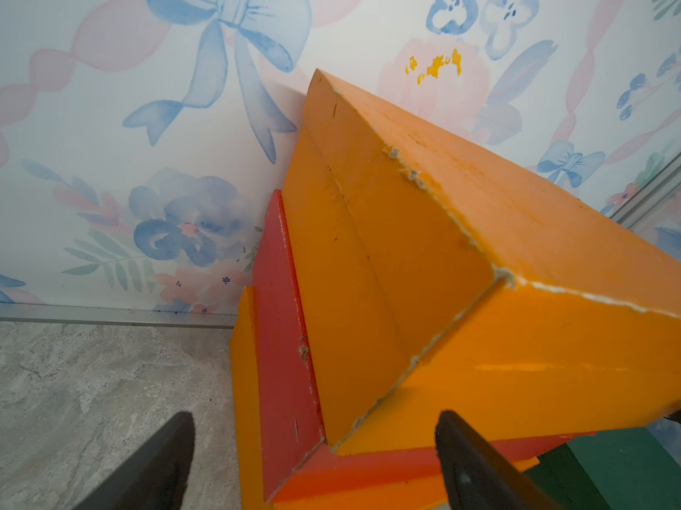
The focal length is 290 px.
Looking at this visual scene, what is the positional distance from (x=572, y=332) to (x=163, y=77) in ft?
1.126

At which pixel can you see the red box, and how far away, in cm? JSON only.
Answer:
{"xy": [282, 353], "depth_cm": 21.5}

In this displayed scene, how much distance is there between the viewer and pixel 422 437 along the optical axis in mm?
152

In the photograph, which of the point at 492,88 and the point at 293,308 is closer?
the point at 293,308

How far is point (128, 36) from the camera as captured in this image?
0.769ft

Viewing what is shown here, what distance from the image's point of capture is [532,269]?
8.9 cm

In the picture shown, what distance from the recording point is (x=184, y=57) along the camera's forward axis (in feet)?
0.839

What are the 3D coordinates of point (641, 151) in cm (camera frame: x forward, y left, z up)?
(54.5, -51.9, 16.9)

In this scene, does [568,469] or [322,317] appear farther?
[568,469]

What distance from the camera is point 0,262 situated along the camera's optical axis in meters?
0.301

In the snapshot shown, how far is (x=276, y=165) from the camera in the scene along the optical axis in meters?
0.344

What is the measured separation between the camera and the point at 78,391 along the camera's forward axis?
291 mm

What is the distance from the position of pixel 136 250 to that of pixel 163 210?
0.226 ft

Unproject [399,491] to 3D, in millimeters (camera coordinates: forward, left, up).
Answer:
(258, -51, -200)

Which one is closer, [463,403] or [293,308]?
[463,403]

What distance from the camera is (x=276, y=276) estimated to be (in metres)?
0.257

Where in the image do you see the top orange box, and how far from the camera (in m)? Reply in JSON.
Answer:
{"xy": [490, 264], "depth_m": 0.083}

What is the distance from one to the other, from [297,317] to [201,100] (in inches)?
9.13

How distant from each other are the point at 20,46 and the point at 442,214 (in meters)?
0.348
